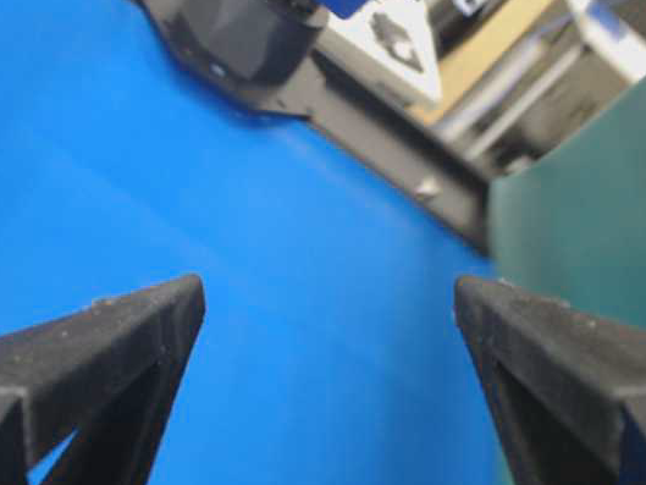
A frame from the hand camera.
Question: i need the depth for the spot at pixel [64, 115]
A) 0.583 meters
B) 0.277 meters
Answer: A

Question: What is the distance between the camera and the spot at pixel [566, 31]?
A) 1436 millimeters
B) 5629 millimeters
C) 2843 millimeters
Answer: C

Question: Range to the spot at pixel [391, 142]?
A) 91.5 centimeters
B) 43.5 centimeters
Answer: A

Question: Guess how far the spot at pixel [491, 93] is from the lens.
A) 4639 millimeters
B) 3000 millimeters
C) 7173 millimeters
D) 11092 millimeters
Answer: B

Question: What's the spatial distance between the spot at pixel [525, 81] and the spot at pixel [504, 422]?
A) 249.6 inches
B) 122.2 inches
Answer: B

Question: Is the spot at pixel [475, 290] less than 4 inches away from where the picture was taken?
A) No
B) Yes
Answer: A

